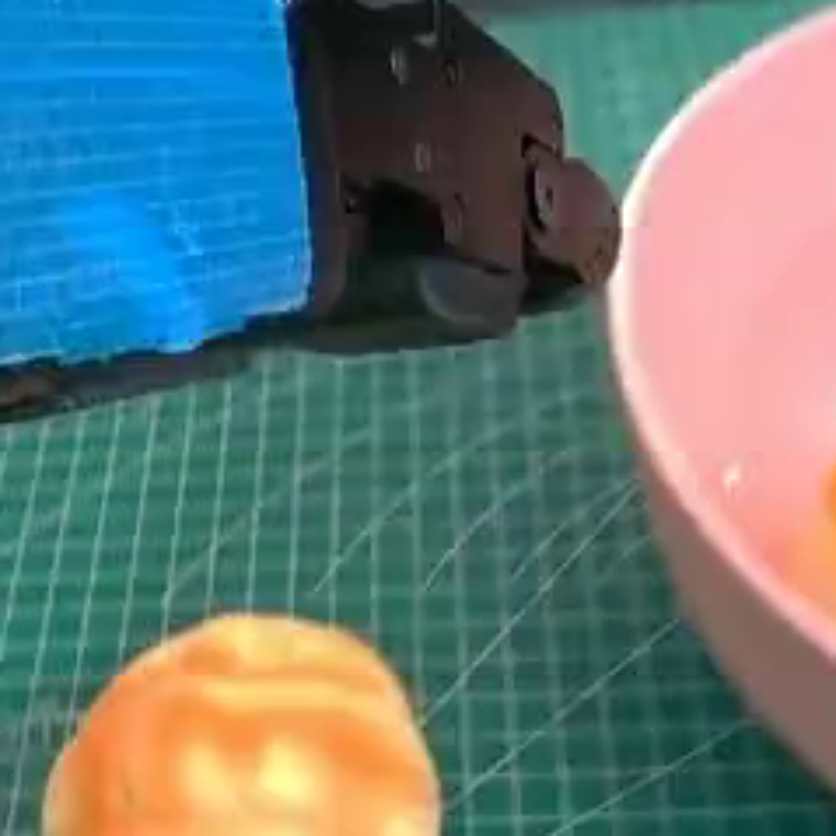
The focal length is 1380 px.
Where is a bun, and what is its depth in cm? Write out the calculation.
Location: (246, 820)
Edge pixels: (43, 825), (438, 825)
Apparent span = 438 − 43 = 395 px
Real span ≈ 7.2 cm
Distance = focal length × real span ÷ apparent span = 1380 × 7.2 ÷ 395 = 25.2 cm
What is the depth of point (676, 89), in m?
0.415
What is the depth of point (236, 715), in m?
0.245
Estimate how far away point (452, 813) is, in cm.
27.8
